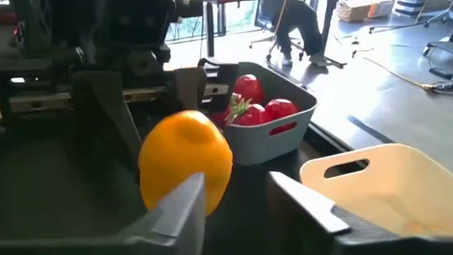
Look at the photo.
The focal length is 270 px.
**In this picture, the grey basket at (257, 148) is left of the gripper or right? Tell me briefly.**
Pretty sure it's right.

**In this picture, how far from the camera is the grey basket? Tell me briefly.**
Maybe 0.359 metres.

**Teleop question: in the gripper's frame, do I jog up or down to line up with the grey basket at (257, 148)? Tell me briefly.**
Go down.

